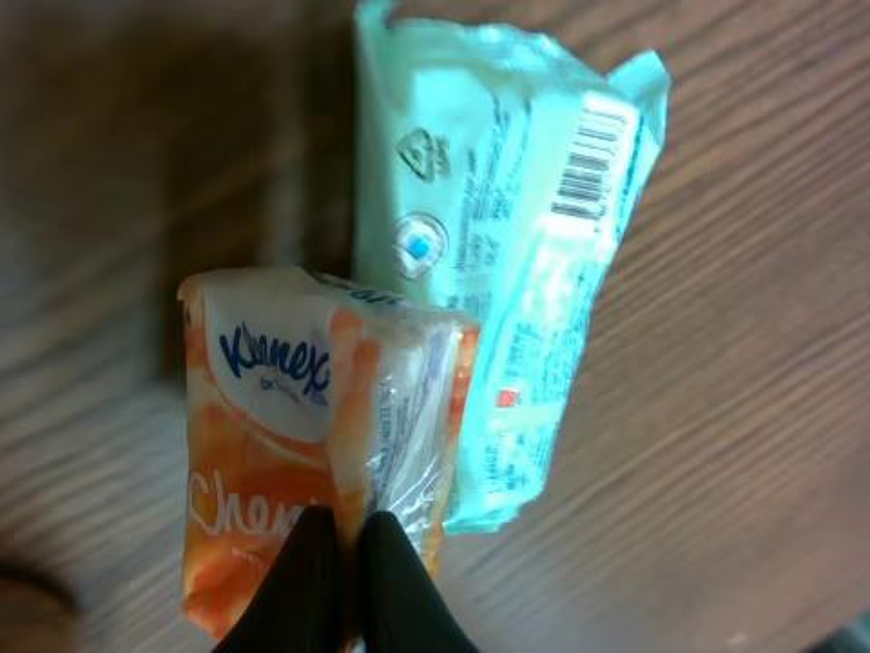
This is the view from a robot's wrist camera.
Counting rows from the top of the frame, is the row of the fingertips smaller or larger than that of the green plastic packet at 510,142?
larger
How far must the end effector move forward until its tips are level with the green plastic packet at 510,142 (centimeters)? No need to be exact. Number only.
5
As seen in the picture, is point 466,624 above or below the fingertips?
below
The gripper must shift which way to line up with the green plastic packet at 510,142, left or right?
right
